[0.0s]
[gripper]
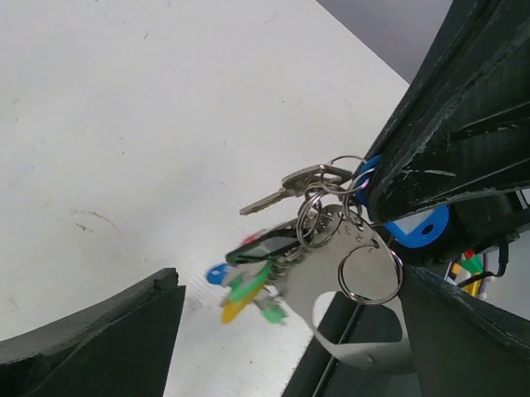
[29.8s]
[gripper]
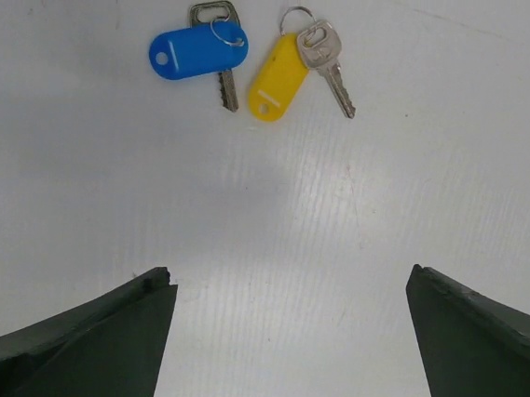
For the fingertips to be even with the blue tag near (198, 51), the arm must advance eleven centimetres.
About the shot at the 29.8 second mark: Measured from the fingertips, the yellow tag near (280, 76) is twelve centimetres away.
